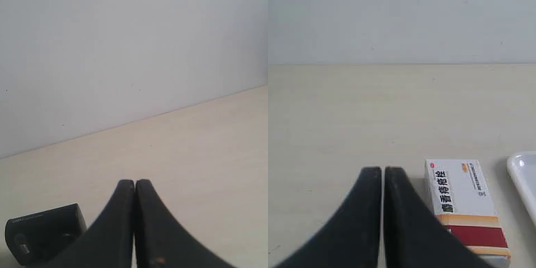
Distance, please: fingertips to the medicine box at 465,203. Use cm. 19.9 cm
